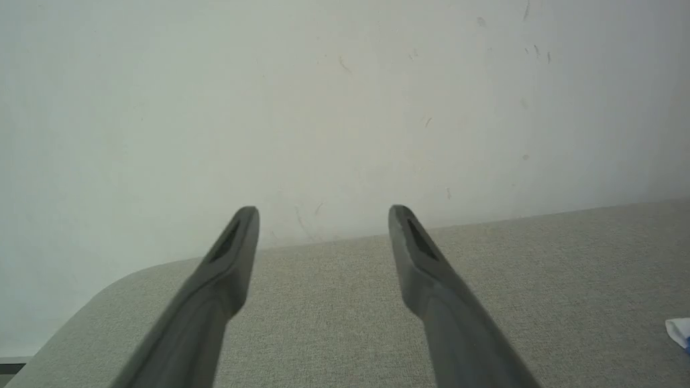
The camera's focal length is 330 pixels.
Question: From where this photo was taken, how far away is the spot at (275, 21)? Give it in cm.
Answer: Looking through the camera, the spot at (275, 21) is about 45.7 centimeters away.

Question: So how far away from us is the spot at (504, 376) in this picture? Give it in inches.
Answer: Measured from the camera, the spot at (504, 376) is 2.2 inches away.

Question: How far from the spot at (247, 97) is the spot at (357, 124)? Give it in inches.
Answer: As the crow flies, the spot at (357, 124) to the spot at (247, 97) is 7.1 inches.

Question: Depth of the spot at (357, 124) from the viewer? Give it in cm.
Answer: Relative to the camera, the spot at (357, 124) sits at a depth of 52.5 centimeters.

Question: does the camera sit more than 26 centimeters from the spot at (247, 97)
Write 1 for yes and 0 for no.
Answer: 1

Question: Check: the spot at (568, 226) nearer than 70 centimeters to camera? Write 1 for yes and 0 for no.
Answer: 1

